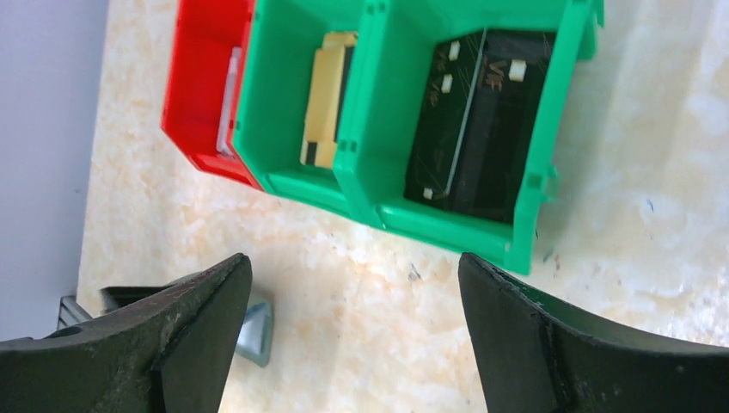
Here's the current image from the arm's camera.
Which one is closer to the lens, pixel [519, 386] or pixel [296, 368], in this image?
Pixel [519, 386].
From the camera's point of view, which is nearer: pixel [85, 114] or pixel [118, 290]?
Pixel [118, 290].
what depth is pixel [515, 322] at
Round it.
~0.10 m.
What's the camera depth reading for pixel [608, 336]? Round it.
~0.07 m.
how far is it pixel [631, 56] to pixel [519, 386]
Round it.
~0.23 m.
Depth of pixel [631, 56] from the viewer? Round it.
~0.22 m.
